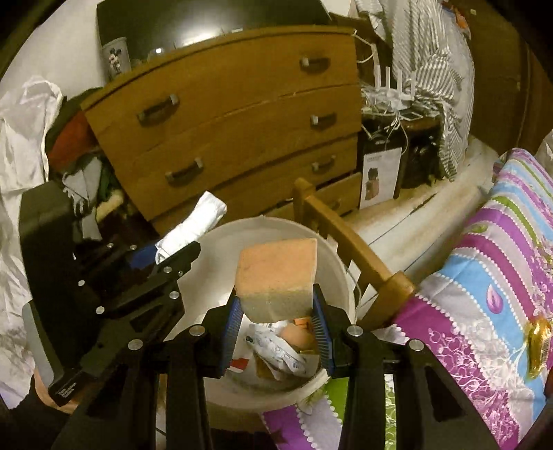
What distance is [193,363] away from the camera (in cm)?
6.0

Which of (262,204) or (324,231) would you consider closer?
(324,231)

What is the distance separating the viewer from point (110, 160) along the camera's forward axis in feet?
1.251

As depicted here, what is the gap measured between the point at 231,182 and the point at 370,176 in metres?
0.608

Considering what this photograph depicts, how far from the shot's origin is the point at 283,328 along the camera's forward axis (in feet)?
1.127

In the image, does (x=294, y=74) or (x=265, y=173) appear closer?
(x=294, y=74)

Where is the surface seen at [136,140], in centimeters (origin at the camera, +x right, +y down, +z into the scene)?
(-33.4, -22.9, 39.0)

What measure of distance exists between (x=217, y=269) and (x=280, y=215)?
1.518ft

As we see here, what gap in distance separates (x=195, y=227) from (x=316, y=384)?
18.8 cm

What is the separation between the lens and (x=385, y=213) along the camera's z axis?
949mm

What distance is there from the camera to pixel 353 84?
0.540 m

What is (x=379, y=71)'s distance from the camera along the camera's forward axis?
795 millimetres

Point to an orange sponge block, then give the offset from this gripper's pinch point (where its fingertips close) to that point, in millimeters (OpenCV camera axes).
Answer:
(276,273), offset (-1, -16, -17)

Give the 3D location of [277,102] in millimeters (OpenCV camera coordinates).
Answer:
(4, -361, 496)

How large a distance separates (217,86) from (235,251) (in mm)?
395

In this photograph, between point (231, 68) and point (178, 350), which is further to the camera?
point (231, 68)

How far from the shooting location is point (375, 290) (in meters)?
0.241

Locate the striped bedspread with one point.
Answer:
(497, 276)

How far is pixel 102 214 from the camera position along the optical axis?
0.461m

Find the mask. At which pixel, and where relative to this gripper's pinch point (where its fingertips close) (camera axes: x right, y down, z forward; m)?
(193, 224), offset (-0.078, -0.047, 0.060)

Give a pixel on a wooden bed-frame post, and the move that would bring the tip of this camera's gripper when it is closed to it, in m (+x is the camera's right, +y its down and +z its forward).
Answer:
[359,255], offset (0.107, -0.011, 0.132)

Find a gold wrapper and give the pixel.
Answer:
[537, 342]
